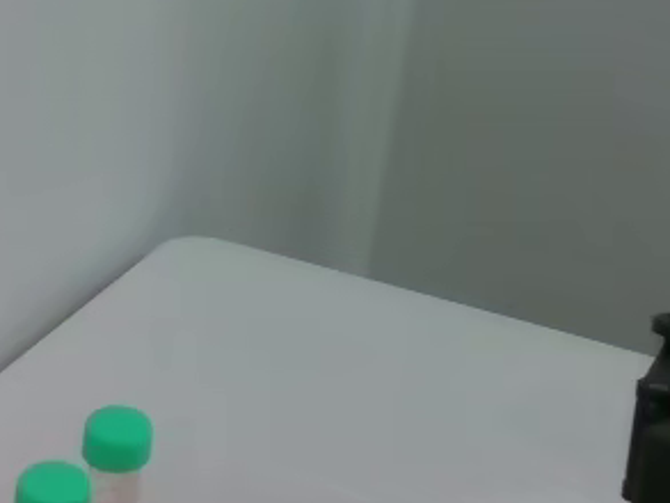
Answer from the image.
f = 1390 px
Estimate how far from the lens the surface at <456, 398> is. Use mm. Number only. 743
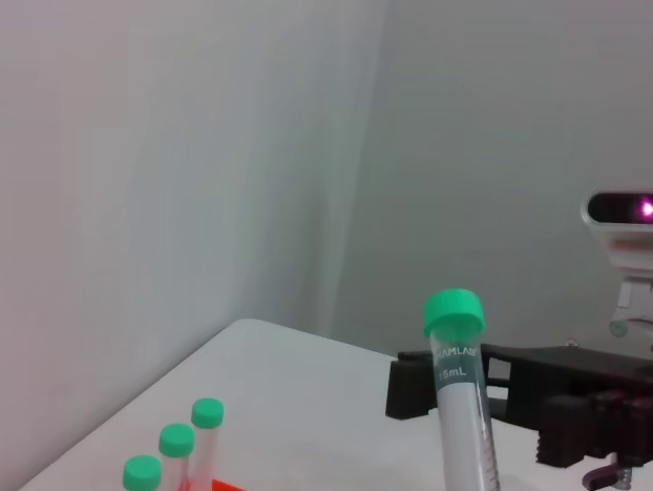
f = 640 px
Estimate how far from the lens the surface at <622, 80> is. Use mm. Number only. 1020
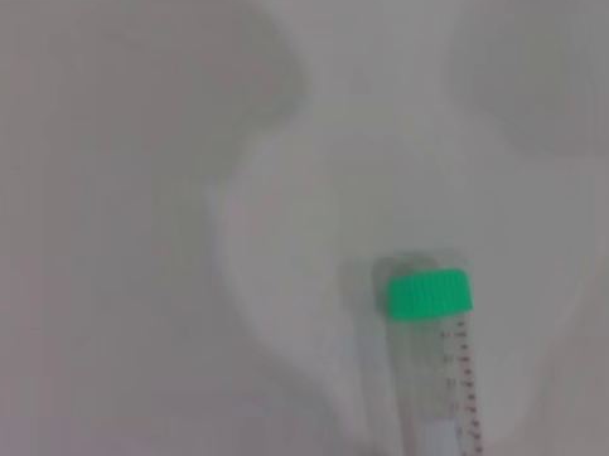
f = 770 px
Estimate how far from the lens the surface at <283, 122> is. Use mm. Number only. 207
